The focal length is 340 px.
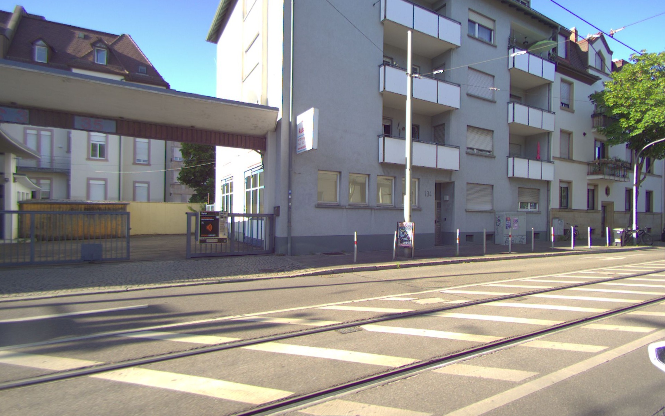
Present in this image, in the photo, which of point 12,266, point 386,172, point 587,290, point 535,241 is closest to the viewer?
point 587,290

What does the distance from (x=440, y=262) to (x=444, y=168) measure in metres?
6.33

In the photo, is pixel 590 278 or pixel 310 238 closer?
pixel 590 278

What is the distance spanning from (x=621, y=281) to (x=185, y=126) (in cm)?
1281

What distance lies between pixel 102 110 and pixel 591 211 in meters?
28.4

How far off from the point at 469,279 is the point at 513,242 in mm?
11143

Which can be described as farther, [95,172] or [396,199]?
[95,172]

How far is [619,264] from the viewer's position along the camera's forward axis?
10503 millimetres

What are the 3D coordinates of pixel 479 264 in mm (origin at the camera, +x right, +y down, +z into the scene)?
(4738, 1691, 11184)

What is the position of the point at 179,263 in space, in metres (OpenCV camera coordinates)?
(-4.49, 1.47, 9.88)

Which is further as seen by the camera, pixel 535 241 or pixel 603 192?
pixel 603 192

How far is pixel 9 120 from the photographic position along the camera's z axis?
9.11m

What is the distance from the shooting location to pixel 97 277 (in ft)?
26.1

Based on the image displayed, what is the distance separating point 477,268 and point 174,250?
10189 mm

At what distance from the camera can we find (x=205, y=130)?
11592 millimetres

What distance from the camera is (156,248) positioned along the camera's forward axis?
512 inches

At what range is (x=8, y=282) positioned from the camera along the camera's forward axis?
7.25 meters

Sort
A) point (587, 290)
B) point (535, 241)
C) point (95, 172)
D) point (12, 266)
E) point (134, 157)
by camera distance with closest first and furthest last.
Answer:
point (587, 290) < point (12, 266) < point (535, 241) < point (95, 172) < point (134, 157)

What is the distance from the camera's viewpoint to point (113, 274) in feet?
27.4

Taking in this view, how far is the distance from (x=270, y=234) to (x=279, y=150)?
116 inches

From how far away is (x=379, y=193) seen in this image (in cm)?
1905

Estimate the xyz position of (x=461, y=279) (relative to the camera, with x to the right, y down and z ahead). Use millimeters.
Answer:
(3028, 1573, 8146)

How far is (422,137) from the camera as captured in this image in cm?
1744
